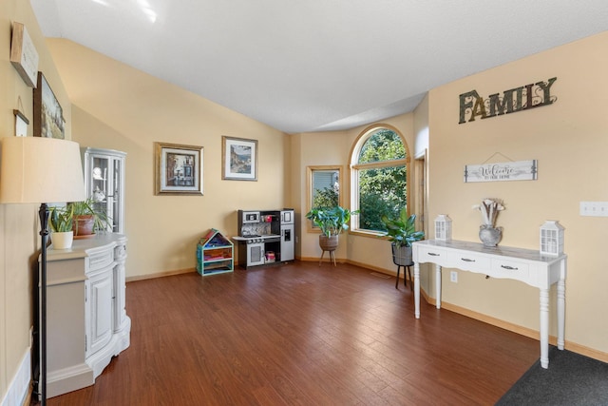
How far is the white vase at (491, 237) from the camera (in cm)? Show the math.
Opposite edges: (478, 235), (502, 235)
Physical size: about 22.8 cm
Apparent size = 502 - 478 = 24 px
Focal length: about 290 px
Distance = focal length * physical size / apparent size = 290 * 22.8 / 24 = 275.5 cm
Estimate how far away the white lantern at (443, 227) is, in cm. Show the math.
Opposite edges: (443, 214), (443, 240)
Physical size: about 29.4 cm
Apparent size = 240 - 214 = 26 px
Distance = focal length * physical size / apparent size = 290 * 29.4 / 26 = 327.9 cm
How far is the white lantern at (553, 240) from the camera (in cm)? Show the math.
Opposite edges: (552, 220), (552, 255)
Physical size: about 29.8 cm
Apparent size = 255 - 220 = 35 px
Distance = focal length * physical size / apparent size = 290 * 29.8 / 35 = 246.9 cm
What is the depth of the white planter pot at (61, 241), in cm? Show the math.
Opposite edges: (50, 238), (73, 238)
Physical size: about 15.7 cm
Apparent size = 73 - 50 = 23 px
Distance = focal length * physical size / apparent size = 290 * 15.7 / 23 = 198.0 cm
